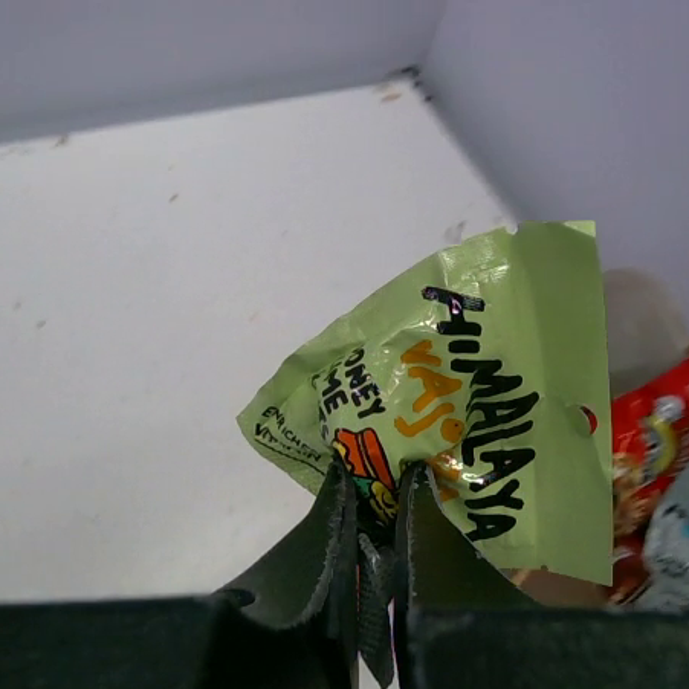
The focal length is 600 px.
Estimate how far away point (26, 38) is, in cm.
53.2
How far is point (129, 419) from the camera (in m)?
0.50
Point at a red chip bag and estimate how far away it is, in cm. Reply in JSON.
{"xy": [659, 419], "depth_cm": 33.4}
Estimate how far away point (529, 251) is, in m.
0.13
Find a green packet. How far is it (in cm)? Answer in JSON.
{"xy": [465, 367], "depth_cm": 13.5}
